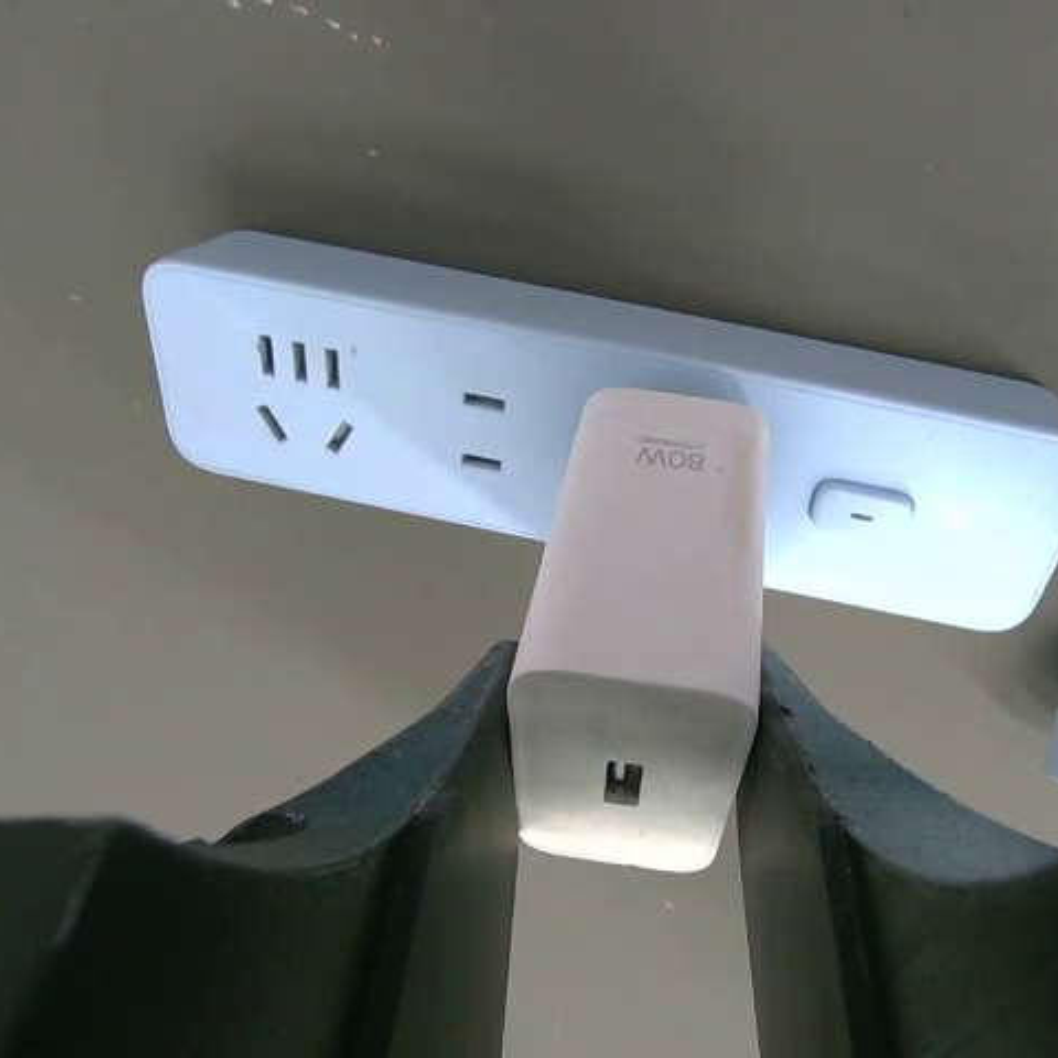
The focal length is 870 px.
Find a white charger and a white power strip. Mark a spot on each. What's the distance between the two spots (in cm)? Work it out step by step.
White charger: at (635, 682), depth ≈ 10.7 cm
White power strip: at (408, 386), depth ≈ 15.1 cm
Offset in the image plane ≈ 6.0 cm
Depth offset = 15.1 − 10.7 = 4.4 cm
Total distance = √(offset in the image plane² + depth offset²) = √(6.0² + 4.4²) = 7.4 cm
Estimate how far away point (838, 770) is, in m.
0.088
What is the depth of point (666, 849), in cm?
12.8
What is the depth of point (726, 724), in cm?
11.0
